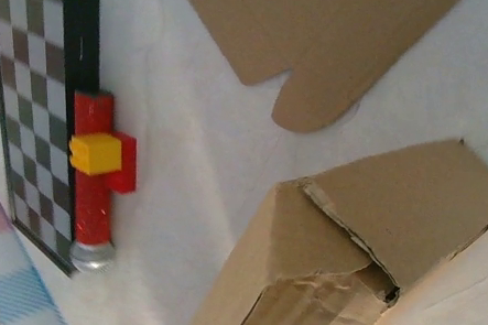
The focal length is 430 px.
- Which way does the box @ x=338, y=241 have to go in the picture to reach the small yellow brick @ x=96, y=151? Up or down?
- up
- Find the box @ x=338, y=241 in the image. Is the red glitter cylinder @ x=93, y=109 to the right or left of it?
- left
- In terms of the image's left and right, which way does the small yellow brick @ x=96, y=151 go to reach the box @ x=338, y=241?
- right
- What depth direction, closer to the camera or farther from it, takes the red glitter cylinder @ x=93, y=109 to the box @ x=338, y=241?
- closer
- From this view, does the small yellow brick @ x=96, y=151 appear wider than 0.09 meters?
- no
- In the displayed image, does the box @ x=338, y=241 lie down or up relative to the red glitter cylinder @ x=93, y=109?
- down
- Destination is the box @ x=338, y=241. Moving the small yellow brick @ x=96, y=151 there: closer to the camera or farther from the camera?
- closer
